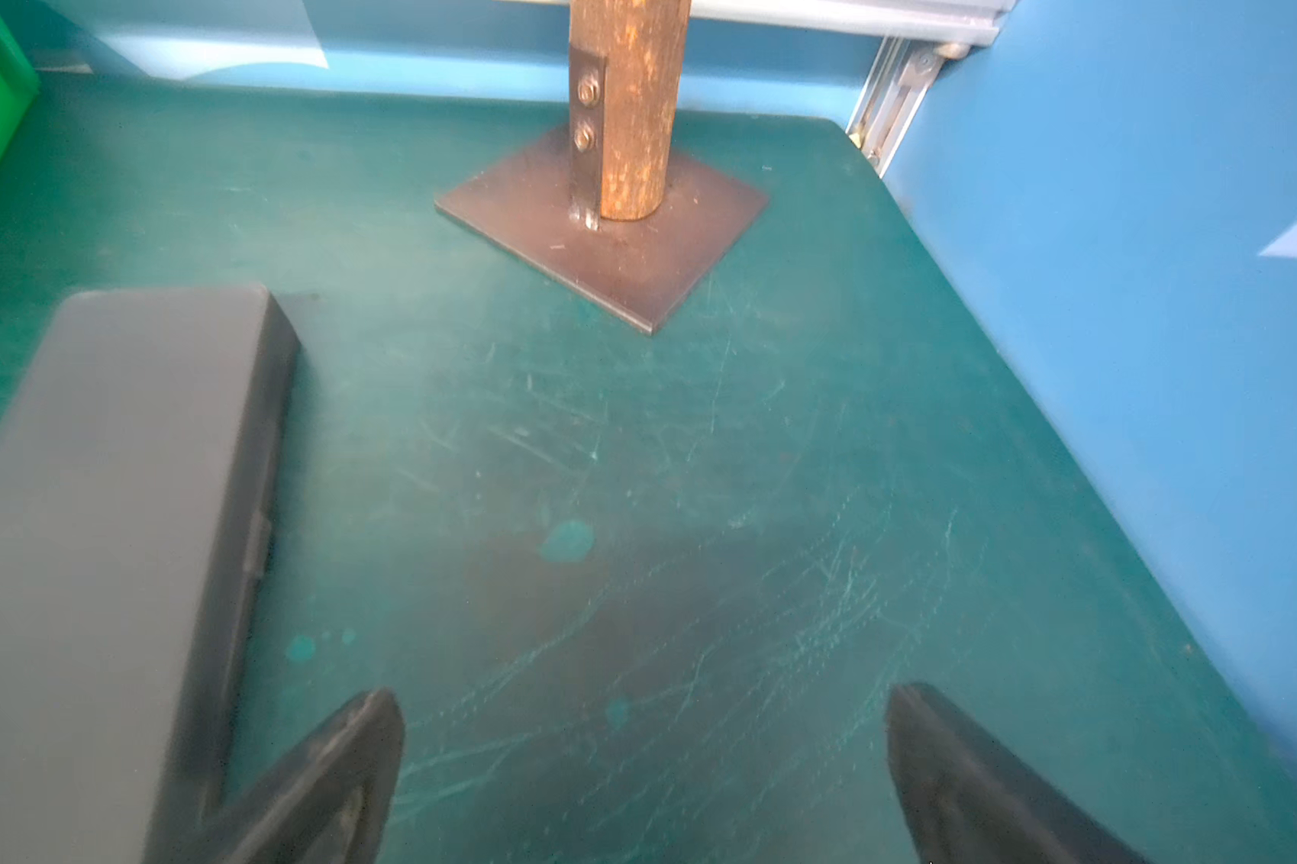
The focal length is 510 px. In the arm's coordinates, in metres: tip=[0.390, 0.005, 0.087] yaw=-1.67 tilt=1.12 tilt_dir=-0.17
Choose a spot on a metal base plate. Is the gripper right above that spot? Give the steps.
Metal base plate: at (636, 265)
Going straight down, the gripper lands at: (603, 777)
Error right in the image ≈ 0.007 m
Error up in the image ≈ 0.215 m
Image right, in the arm's axes = (cos(yaw), sin(yaw)) = (cos(-1.67), sin(-1.67)) = (-0.099, -0.995)
Image up, in the arm's axes = (-sin(yaw), cos(yaw)) = (0.995, -0.099)
Move = error right × image right + error up × image up = 0.007 × (-0.099, -0.995) + 0.215 × (0.995, -0.099) = (0.213, -0.028) m
New position = tip + move = (0.390, 0.005) + (0.213, -0.028) = (0.603, -0.023) m
Distance to move = √(0.213² + (-0.028)²) = 0.215 m
Lined up (within 0.02 m)? 0.215 ≥ 0.02, so no
